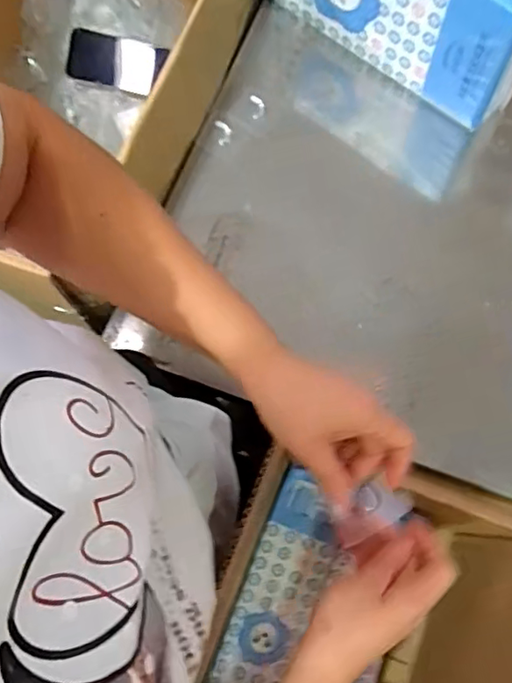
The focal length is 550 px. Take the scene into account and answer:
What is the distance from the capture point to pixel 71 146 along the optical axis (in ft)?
1.16

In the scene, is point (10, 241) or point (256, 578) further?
point (256, 578)

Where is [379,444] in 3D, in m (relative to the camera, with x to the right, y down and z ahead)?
(0.092, 0.077, 0.393)

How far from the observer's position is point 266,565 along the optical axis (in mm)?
646

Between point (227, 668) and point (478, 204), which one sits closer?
point (227, 668)

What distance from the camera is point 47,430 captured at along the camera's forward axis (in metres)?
0.22

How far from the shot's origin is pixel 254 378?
1.194ft

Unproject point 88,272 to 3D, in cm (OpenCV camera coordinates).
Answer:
(-10.5, -4.2, 36.8)

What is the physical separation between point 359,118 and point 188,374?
1.428ft

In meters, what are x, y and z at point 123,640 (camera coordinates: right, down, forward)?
(-0.053, 0.123, 0.221)

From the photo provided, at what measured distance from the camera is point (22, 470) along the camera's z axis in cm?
20.5

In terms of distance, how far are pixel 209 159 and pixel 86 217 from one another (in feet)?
1.15

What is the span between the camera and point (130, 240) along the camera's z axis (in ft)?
1.15

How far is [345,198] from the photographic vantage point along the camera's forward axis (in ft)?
2.03

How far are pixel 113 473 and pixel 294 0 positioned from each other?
68.6 cm

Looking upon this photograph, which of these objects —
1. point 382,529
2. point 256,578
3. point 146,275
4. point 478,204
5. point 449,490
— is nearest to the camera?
point 146,275

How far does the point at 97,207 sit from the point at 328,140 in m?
0.39

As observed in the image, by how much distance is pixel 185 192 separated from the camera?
0.66 metres

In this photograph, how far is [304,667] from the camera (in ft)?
1.11

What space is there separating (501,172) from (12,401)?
2.301 ft

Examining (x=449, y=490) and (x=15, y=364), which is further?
(x=449, y=490)

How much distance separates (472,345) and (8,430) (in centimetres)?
70.9

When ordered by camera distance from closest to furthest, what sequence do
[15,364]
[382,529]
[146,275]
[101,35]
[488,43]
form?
[15,364] < [146,275] < [382,529] < [488,43] < [101,35]
